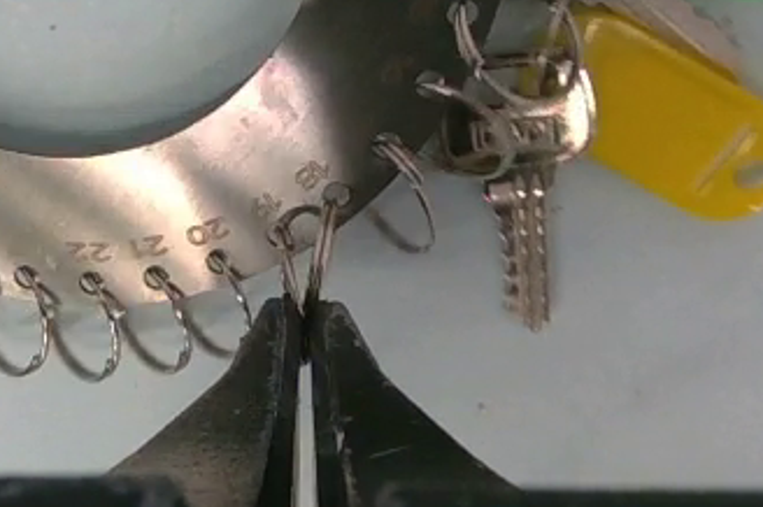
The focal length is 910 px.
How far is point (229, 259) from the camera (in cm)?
16.2
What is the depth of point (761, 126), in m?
0.147
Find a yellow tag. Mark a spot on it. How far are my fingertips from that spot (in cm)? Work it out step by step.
Where the fingertips would meet: at (307, 315), depth ≈ 14.9 cm
Yellow tag: at (685, 131), depth ≈ 14.8 cm
Forward = object depth - fingertip depth = 14.8 - 14.9 = -0.1 cm
Right of the fingertips ≈ 6.2 cm
Down from the fingertips ≈ -3.0 cm
Total distance = √(forward² + right² + down²) = √((-0.1)² + 6.2² + (-3.0)²) = 6.9 cm
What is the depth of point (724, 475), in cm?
18.3
